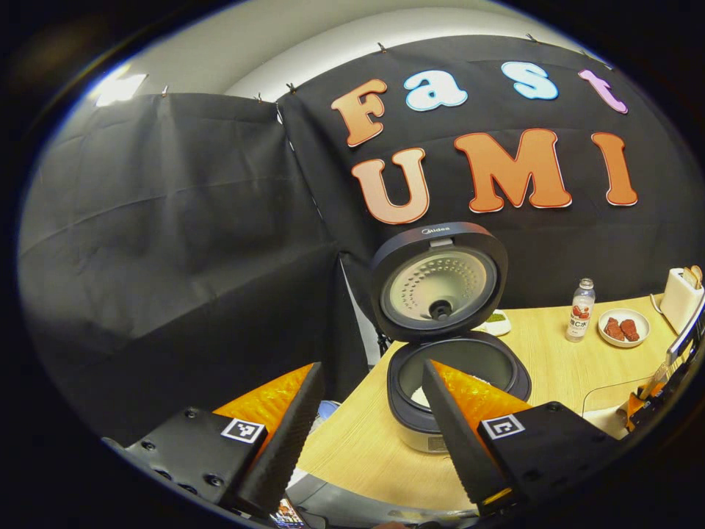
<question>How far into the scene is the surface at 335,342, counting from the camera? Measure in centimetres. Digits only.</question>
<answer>108.9</answer>
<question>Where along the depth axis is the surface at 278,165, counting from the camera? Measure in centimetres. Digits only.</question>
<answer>93.7</answer>
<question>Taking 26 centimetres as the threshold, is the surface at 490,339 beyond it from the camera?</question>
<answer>yes</answer>
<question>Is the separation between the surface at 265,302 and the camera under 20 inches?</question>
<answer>no</answer>
